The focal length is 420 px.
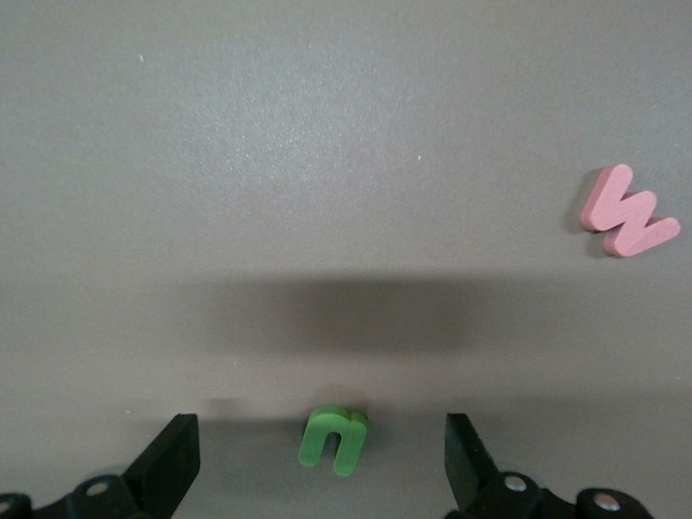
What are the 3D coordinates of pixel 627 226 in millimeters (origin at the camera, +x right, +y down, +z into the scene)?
(104, -14, 155)

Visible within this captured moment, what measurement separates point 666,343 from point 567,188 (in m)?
0.076

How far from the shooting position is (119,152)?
15.7 centimetres

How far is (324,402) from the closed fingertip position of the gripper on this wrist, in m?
0.008

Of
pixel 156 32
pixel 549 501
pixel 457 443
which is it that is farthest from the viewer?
pixel 156 32

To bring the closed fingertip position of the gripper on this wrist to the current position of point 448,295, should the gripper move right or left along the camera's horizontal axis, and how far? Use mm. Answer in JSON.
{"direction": "right", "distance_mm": 49}

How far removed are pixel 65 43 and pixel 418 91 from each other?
131 millimetres

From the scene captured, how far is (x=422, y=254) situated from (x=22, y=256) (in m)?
0.155

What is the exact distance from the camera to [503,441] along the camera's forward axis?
0.172 meters

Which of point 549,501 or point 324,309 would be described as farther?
point 324,309

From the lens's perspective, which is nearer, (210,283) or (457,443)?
(457,443)

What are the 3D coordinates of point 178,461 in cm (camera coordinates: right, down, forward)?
(-5.5, 6.3, 13.3)

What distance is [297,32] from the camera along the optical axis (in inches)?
6.01

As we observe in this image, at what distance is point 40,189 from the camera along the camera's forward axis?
0.519 feet

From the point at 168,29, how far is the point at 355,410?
0.530 ft

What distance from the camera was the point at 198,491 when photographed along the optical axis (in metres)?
0.173

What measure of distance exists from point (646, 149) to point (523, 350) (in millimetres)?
90

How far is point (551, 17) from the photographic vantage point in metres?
0.153

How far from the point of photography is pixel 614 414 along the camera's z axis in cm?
17.1

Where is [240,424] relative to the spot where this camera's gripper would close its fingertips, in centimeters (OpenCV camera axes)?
(-3.4, 0.3, 0.5)

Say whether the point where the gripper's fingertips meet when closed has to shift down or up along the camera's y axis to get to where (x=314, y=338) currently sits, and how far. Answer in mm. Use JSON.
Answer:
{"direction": "up", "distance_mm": 33}

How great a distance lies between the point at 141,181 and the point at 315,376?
0.101m

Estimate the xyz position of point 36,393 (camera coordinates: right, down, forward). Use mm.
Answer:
(-126, 52, 167)

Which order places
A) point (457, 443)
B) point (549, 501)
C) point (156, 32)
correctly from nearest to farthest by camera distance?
point (549, 501) → point (457, 443) → point (156, 32)

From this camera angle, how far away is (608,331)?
16.7cm

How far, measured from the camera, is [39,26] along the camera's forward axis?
0.498 feet
